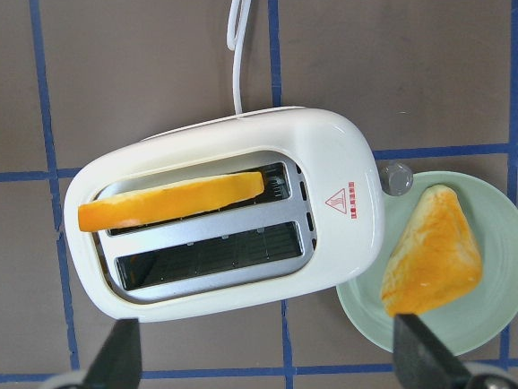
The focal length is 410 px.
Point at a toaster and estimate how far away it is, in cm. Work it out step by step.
Pixel: (296, 240)
Edge pixels: (69, 249), (378, 180)
Span in the image = √((378 − 69)² + (249 − 180)²) = 317 px
Actual span ≈ 22.0 cm
Depth = focal length × actual span ÷ span in the image = 410 × 22.0 ÷ 317 = 28.5 cm
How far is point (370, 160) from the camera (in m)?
0.276
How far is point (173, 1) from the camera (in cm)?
41.6
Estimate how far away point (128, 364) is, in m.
0.128
